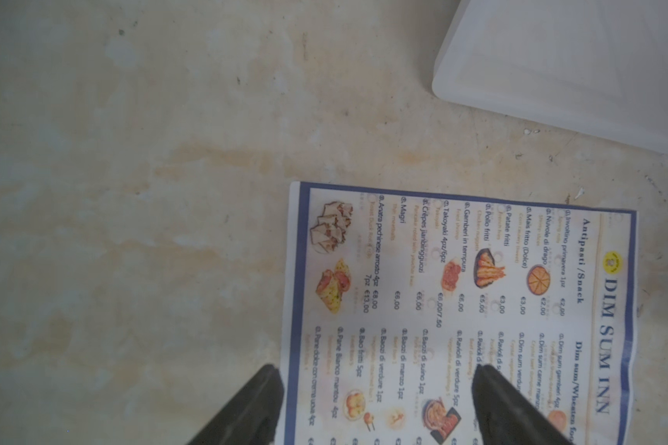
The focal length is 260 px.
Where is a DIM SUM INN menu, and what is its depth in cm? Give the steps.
Position in the image: (431, 284)
Endpoints: (283, 312), (634, 332)
Apparent span = √((634 - 283)² + (332 - 312)²) = 352 px
Physical span ≈ 20.6 cm
Depth = focal length · physical span / apparent span = 260 · 20.6 / 352 = 15.2 cm
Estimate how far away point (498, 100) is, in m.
0.142
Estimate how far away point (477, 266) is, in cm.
14.6
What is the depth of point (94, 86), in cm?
12.5
